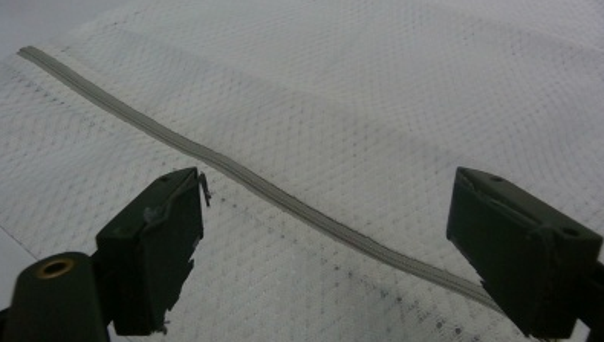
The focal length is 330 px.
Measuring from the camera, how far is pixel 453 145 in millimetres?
200

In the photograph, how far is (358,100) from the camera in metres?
0.226

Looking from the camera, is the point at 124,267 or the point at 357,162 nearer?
the point at 124,267

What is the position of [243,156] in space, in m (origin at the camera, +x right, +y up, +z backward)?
(-0.035, 0.009, -0.200)

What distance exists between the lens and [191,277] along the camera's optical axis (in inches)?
6.24

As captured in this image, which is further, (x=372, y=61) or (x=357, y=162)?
(x=372, y=61)

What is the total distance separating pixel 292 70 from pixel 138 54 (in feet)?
0.405

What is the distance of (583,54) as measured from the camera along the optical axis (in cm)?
25.8

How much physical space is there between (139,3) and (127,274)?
12.37 inches

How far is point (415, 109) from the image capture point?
0.219m

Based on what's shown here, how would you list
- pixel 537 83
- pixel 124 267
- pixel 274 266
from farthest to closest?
1. pixel 537 83
2. pixel 274 266
3. pixel 124 267

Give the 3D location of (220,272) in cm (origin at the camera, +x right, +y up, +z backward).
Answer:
(-3.9, -4.9, -16.0)

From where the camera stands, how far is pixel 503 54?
25.6 centimetres

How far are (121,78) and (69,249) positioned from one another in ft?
0.432

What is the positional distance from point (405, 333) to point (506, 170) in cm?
11.2

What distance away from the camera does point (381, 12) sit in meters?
0.289

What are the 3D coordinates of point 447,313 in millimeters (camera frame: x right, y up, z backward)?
(64, -63, -147)

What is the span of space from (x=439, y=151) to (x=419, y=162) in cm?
1.5

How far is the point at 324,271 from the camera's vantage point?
15.8 centimetres

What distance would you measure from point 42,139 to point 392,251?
22.1 centimetres

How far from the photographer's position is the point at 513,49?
26.0 cm

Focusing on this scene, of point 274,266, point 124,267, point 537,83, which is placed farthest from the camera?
point 537,83
